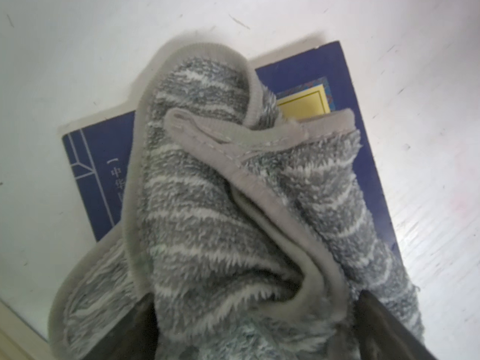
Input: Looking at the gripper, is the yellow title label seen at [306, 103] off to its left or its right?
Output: Right.
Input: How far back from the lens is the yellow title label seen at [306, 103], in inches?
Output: 4.5 inches.
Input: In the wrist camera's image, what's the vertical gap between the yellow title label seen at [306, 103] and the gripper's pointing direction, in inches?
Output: 2.3 inches up.
